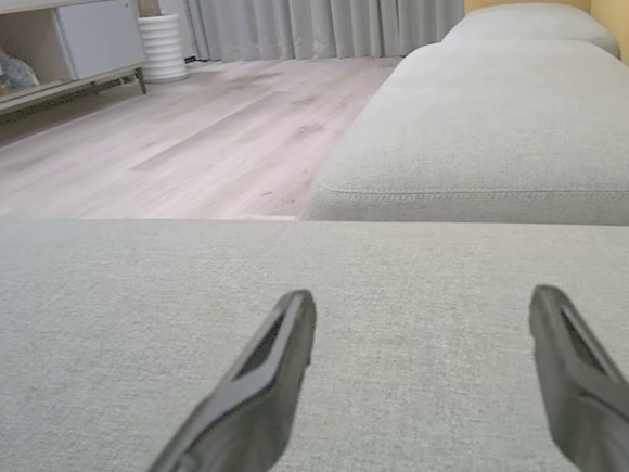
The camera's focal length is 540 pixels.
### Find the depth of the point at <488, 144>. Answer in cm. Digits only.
63

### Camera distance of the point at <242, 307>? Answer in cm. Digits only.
33

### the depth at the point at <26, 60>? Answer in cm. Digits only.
273

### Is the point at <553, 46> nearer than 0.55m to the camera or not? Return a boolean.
False

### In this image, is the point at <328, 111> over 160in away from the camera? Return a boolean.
False

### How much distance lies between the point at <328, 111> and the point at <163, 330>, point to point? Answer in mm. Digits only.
2153

